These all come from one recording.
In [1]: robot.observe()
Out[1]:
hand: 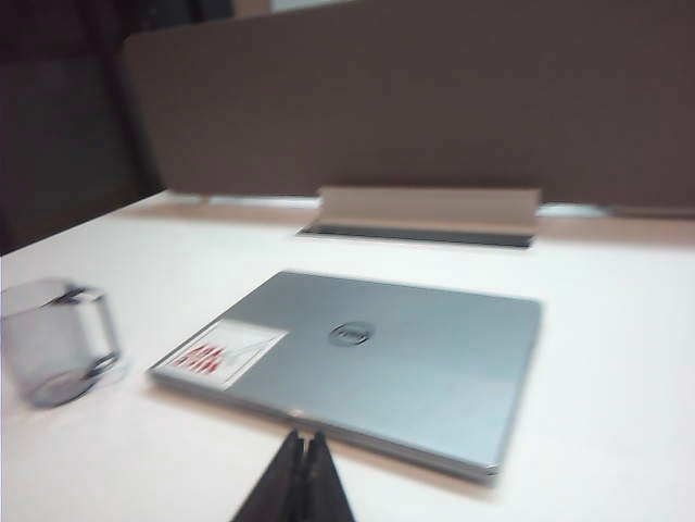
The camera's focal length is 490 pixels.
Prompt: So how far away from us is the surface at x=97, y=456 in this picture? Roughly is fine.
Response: 40cm, roughly.

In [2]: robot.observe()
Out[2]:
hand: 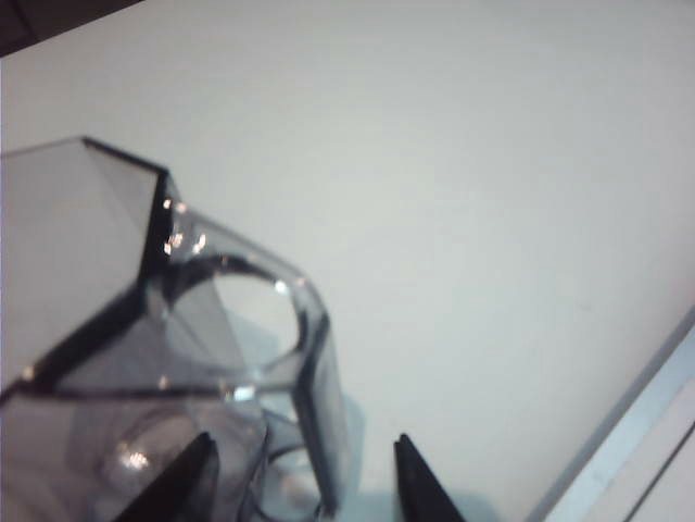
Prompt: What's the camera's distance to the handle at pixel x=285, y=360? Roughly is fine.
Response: Looks like 19cm.

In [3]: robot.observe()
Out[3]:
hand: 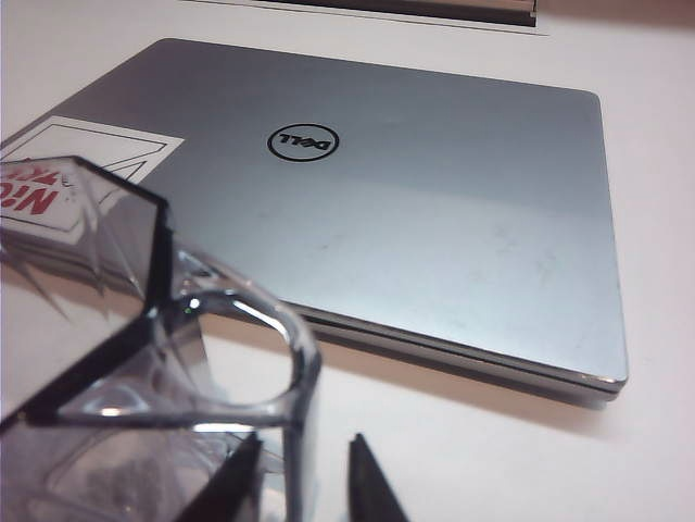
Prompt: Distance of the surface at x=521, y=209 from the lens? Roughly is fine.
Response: Maybe 23cm.

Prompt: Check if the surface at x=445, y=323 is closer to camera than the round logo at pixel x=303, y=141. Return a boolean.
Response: True

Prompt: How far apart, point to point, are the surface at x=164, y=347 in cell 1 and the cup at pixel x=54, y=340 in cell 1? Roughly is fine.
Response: They're about 12cm apart.

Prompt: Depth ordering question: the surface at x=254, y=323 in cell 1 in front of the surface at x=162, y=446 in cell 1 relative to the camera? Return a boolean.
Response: False

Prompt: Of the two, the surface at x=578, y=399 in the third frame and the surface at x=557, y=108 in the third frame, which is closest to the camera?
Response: Pretty sure it's the surface at x=578, y=399 in the third frame.

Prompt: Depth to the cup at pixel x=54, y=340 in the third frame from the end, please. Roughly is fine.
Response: Looks like 44cm.

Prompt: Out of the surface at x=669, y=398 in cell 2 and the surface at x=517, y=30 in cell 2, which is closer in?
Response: The nearer one is the surface at x=669, y=398 in cell 2.

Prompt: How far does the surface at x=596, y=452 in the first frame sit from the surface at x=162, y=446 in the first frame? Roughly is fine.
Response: approx 33cm

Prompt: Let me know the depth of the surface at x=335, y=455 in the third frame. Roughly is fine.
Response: 17cm or so.

